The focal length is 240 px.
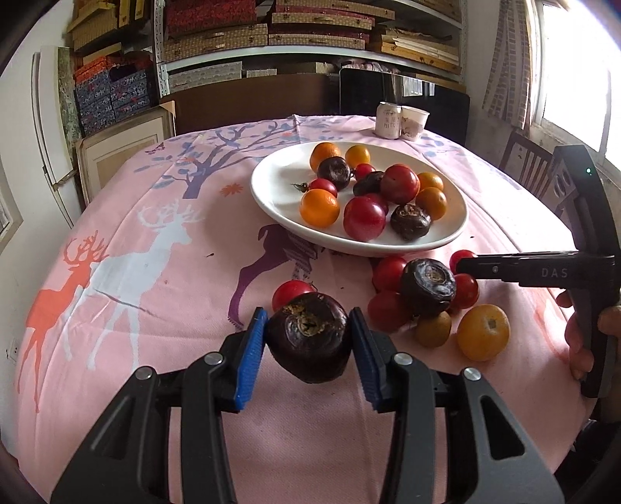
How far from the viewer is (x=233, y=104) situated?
1004mm

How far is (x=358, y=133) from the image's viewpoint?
1.734 feet

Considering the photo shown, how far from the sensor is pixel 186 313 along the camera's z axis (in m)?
0.166

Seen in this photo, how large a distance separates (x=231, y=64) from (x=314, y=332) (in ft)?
4.453

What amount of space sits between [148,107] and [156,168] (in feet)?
3.304

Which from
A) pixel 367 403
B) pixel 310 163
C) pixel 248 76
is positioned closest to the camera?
pixel 367 403

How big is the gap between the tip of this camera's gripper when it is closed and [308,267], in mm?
78

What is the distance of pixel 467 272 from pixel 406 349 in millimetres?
89

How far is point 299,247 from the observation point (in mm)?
222

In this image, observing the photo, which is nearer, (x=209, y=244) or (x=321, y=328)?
(x=321, y=328)

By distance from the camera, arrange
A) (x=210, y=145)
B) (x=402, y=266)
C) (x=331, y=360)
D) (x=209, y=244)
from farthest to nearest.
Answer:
(x=210, y=145)
(x=209, y=244)
(x=402, y=266)
(x=331, y=360)

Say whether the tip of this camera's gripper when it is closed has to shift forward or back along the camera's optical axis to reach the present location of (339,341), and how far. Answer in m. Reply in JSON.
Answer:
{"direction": "back", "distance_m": 0.030}

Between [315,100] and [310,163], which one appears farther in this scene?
[315,100]

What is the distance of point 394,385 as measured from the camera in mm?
66

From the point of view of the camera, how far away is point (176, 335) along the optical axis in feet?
0.496

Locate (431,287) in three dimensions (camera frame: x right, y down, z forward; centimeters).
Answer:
(7.6, 1.9, 13.2)

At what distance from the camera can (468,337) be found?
0.418 feet

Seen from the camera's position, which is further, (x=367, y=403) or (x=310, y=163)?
(x=310, y=163)

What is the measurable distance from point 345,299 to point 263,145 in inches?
15.74

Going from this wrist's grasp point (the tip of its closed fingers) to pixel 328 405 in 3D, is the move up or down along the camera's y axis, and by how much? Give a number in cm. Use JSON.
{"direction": "down", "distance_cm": 5.4}

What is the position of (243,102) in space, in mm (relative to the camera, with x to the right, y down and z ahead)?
(-326, -783, 1010)

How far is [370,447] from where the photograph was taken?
99 mm

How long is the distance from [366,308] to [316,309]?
75 mm

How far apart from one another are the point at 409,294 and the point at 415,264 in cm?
2.0

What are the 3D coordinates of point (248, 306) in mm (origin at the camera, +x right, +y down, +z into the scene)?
(-45, 38, 175)

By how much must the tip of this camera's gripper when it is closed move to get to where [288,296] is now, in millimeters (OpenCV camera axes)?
(-12, -9, 22)

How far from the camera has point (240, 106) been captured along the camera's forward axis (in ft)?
3.343
